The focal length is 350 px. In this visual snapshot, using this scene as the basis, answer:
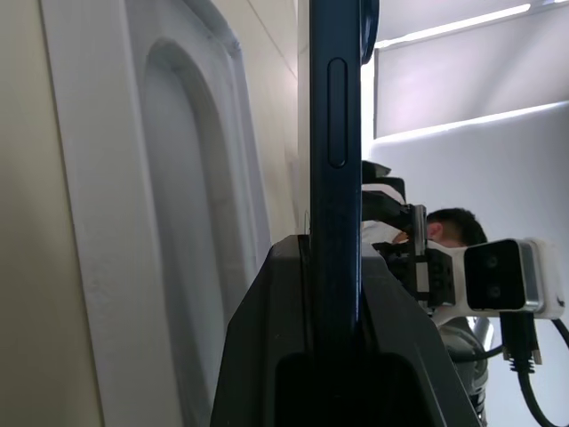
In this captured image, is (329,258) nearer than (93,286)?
Yes

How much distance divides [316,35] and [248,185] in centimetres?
13.4

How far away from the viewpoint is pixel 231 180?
7.11 inches

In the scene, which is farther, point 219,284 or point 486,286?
point 486,286

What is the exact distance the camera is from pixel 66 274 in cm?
8.2

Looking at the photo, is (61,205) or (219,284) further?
(219,284)

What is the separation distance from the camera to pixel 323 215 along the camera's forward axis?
6.3cm

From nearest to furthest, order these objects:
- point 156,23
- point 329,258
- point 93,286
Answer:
point 329,258
point 93,286
point 156,23

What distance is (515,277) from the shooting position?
20.4 centimetres

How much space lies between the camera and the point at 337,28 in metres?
0.064

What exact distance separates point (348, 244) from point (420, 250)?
0.190m

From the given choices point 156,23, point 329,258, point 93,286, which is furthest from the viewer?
point 156,23

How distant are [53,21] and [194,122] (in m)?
0.073

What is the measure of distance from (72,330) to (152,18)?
0.360ft

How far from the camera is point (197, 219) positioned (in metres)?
0.147

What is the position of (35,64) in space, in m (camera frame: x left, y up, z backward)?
(0.059, 0.036, -0.081)

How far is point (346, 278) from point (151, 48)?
0.364 feet

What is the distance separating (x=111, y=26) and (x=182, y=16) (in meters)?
0.071

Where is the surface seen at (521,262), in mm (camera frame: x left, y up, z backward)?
(-136, -28, -201)

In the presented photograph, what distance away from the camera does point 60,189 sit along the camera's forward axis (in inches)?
3.27

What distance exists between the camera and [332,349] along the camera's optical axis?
6.2 centimetres

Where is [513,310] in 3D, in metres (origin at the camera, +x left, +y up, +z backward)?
(-0.135, -0.056, -0.206)

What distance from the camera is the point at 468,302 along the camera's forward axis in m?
0.229
